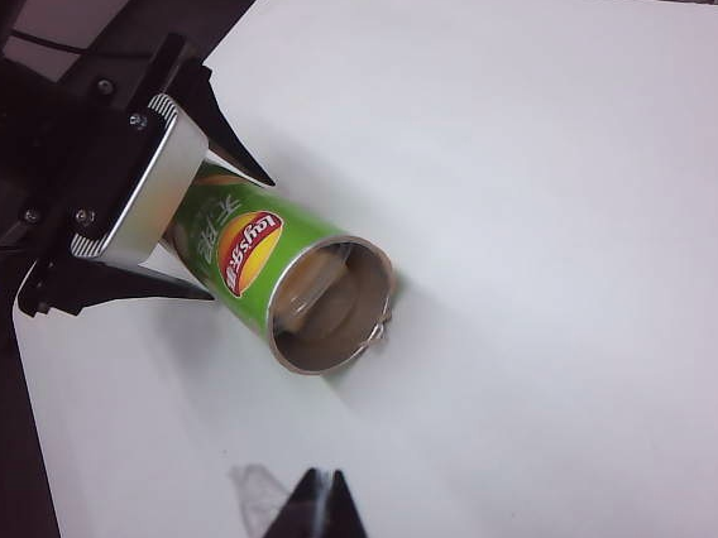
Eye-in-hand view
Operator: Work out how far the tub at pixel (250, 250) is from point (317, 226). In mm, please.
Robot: 32
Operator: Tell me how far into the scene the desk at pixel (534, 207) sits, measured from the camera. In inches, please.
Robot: 11.0
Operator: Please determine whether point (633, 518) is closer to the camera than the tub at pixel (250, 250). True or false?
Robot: True
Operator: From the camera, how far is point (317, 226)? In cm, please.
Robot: 26.4
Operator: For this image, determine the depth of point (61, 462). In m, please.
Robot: 0.396
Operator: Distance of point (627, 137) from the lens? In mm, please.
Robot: 269
